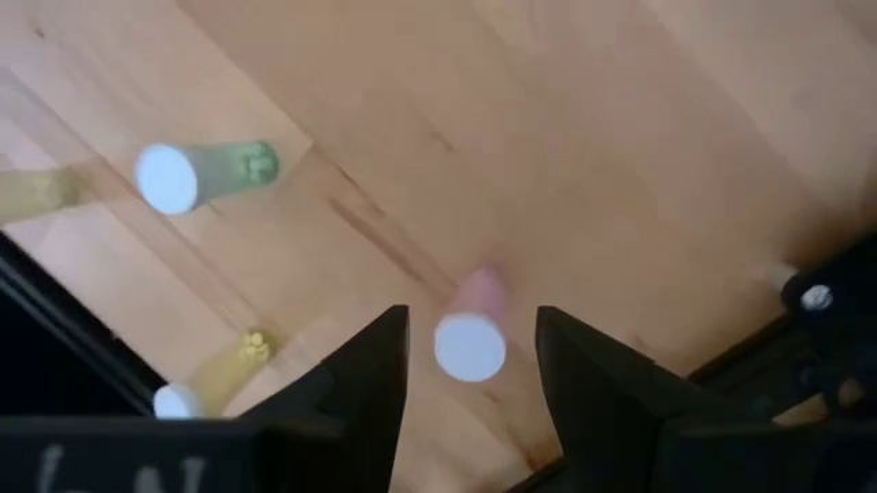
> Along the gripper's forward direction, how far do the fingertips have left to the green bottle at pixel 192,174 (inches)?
Still 2.7 inches.
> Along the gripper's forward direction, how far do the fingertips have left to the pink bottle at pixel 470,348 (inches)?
Still 1.8 inches.
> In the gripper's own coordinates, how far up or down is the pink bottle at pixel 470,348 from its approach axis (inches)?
Shift 1.5 inches down.
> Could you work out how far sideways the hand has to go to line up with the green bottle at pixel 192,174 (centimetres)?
10.2 centimetres to the left.
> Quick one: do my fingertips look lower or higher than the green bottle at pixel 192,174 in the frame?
In the frame, the fingertips appear lower than the green bottle at pixel 192,174.
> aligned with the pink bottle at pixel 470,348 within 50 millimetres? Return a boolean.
true
